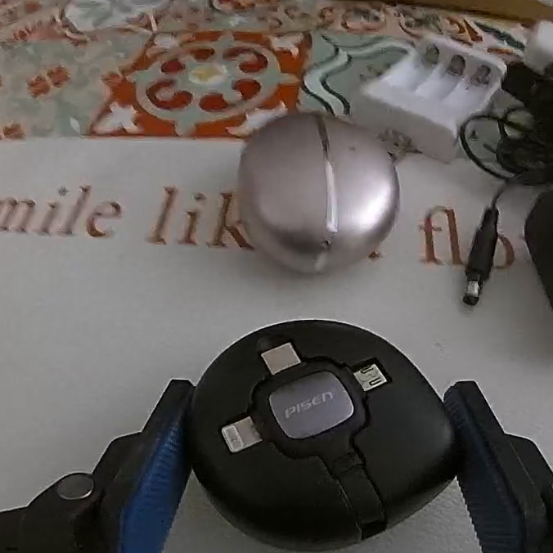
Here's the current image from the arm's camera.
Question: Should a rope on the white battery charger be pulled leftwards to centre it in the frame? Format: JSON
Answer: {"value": "yes"}

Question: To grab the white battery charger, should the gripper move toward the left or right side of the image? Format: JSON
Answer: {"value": "right"}

